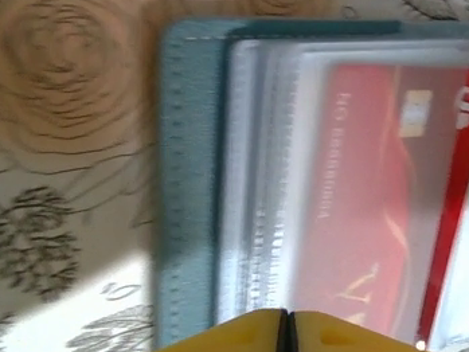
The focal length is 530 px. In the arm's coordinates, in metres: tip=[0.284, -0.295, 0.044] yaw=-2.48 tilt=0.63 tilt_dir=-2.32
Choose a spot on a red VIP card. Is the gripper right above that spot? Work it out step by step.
Red VIP card: at (389, 114)
Going straight down, the gripper lands at: (231, 280)
Error right in the picture ≈ 0.037 m
Error up in the picture ≈ 0.030 m
Picture right, in the arm's axes = (cos(yaw), sin(yaw)) = (cos(-2.48), sin(-2.48)) = (-0.789, -0.614)
Picture up, in the arm's axes = (-sin(yaw), cos(yaw)) = (0.614, -0.789)
Move = error right × picture right + error up × picture up = 0.037 × (-0.789, -0.614) + 0.030 × (0.614, -0.789) = (-0.011, -0.046) m
Goal = tip + move = (0.284, -0.295) + (-0.011, -0.046) = (0.273, -0.341) m
Length of the move = √((-0.011)² + (-0.046)²) = 0.047 m
Lined up (within 0.02 m)? 0.047 ≥ 0.02, so no
